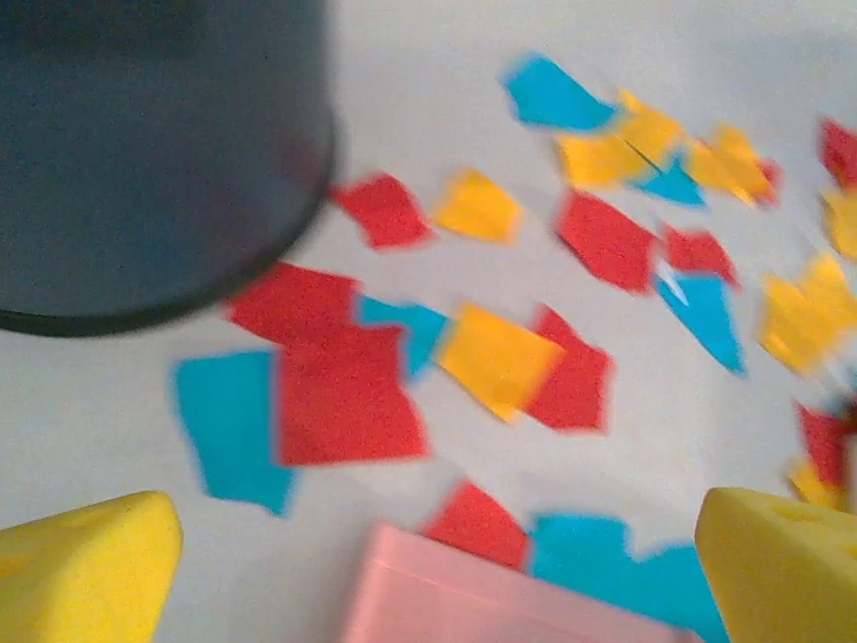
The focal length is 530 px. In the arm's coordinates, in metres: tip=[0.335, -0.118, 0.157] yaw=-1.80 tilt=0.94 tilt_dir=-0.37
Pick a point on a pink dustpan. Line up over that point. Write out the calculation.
Pink dustpan: at (423, 592)
Where the gripper would land: (374, 560)
Error right in the image: about 0.020 m
Error up in the image: about -0.012 m
Image right, in the arm's axes = (cos(yaw), sin(yaw)) = (cos(-1.80), sin(-1.80)) = (-0.227, -0.974)
Image up, in the arm's axes = (-sin(yaw), cos(yaw)) = (0.974, -0.227)
Move = error right * image right + error up * image up = 0.020 * (-0.227, -0.974) + (-0.012) * (0.974, -0.227) = (-0.016, -0.017) m
Target = tip + move = (0.335, -0.118) + (-0.016, -0.017) = (0.319, -0.135) m
Length of the move = sqrt((-0.016)^2 + (-0.017)^2) = 0.023 m
Lined up before the move (within 0.02 m)? 0.023 >= 0.02, so no
